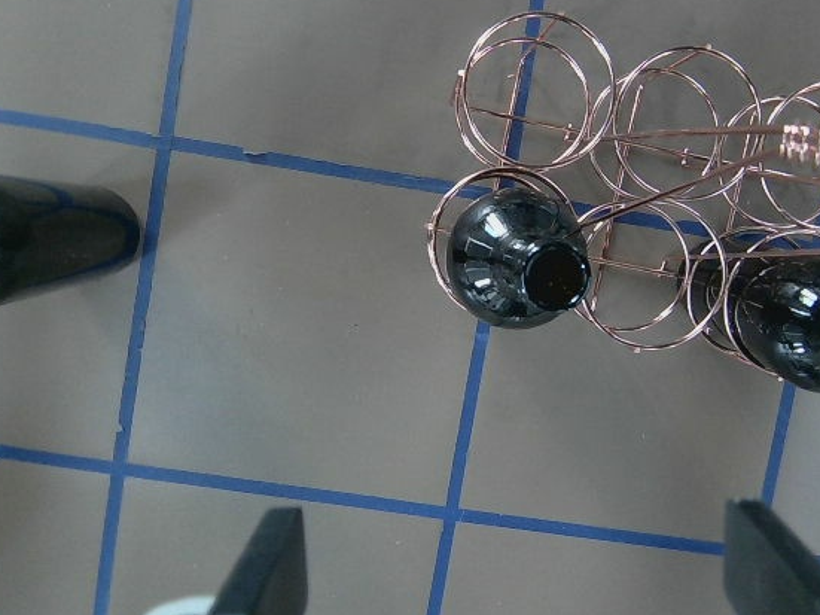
> To point the jaws dead-on at the basket at (677, 161), how much should they move horizontally and vertically in the gripper's frame? Spell it out.
One hundred forty-eight millimetres to the right, one hundred one millimetres up
> How far is the held wine at (37, 241) from me, looking through this camera? Spell it out.
Three hundred fifty-seven millimetres
> How far is it, along the gripper's heading, from the fingertips to the basket at (677, 161)? Spell it out.
Three hundred fifty-six millimetres
> Compute the x-y correction (end-effector frame, no approach) needed to point the gripper at the held wine at (37, 241). Spell it out.
Two hundred thirty-two millimetres to the left, fifty-one millimetres up
